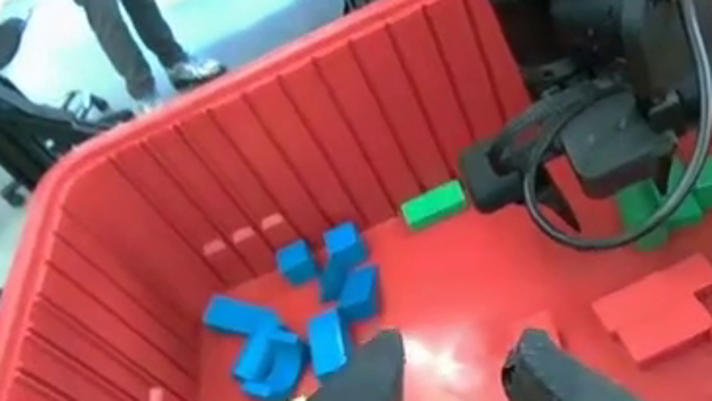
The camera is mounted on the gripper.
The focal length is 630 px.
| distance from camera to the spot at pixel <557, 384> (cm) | 7.8 |
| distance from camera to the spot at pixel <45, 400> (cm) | 39.1 |
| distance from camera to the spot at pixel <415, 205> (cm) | 59.8 |
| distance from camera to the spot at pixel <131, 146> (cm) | 53.1 |
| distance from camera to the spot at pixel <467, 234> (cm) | 58.0 |
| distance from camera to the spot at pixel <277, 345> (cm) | 52.8 |
